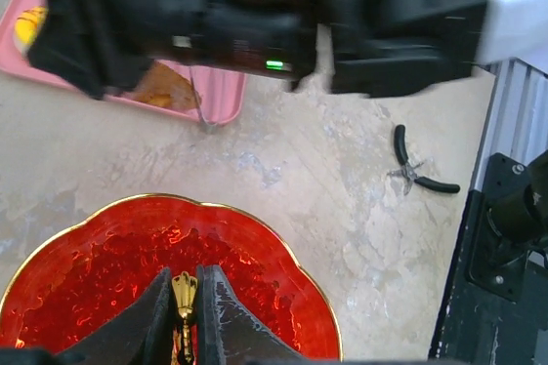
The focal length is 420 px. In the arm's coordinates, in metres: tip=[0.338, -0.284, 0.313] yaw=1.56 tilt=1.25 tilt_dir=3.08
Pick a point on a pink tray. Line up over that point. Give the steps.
Pink tray: pixel (219, 84)
Spot straight below the gripper: (157, 348)
Error right in the image ≈ 0.061 m
Error up in the image ≈ 0.321 m
Image right, in the arm's axes = (cos(yaw), sin(yaw)) = (cos(1.56), sin(1.56)) = (0.011, 1.000)
Image up, in the arm's axes = (-sin(yaw), cos(yaw)) = (-1.000, 0.011)
Move = error right × image right + error up × image up = 0.061 × (0.011, 1.000) + 0.321 × (-1.000, 0.011) = (-0.320, 0.065) m
Goal = tip + move = (0.338, -0.284) + (-0.320, 0.065) = (0.018, -0.219) m
Length of the move = √((-0.320)² + 0.065²) = 0.327 m
Lined up already (within 0.02 m)? 0.327 ≥ 0.02, so no
